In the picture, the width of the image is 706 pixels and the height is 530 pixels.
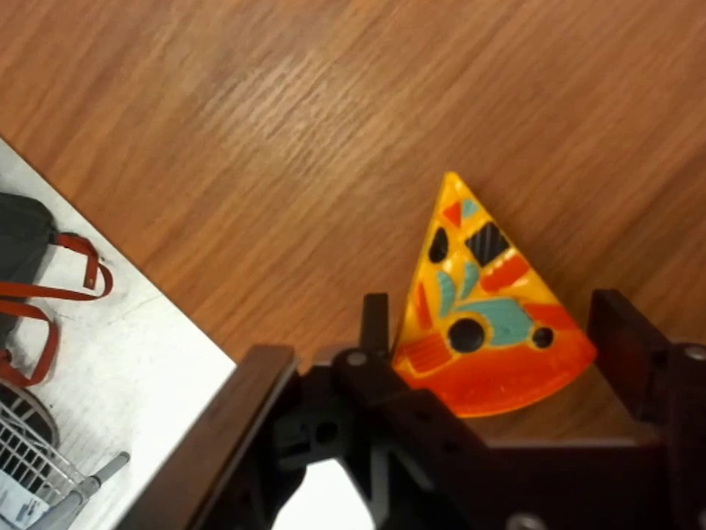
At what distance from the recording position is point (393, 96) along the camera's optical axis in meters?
0.181

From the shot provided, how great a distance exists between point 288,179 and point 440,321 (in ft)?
0.247

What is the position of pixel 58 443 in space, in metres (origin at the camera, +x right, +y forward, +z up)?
(-0.625, 1.214, -0.382)

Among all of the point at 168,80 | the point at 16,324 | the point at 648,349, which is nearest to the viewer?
the point at 648,349

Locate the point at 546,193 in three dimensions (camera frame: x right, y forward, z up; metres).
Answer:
(0.064, 0.174, 0.024)

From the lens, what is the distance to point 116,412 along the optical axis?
1.182 meters

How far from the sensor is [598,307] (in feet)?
0.524

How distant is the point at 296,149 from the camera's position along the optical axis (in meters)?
0.192

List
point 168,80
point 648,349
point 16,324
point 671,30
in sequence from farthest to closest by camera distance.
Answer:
1. point 16,324
2. point 168,80
3. point 671,30
4. point 648,349

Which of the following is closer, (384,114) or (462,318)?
(462,318)

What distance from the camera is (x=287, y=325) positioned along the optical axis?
0.668ft

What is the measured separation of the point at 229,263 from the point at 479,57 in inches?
4.47

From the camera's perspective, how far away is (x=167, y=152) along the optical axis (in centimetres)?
20.3

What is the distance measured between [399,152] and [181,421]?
1099 mm

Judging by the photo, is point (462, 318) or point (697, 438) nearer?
point (697, 438)

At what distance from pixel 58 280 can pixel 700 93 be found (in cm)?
122.8

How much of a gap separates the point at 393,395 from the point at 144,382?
45.72 inches

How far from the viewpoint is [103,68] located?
204 mm

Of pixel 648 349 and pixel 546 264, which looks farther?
pixel 546 264

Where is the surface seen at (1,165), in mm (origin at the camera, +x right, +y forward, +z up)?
(-694, 1141, 198)

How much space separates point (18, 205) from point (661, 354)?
3.942 feet

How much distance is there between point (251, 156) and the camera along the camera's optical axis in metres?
0.196

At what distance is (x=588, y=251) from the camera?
173 mm
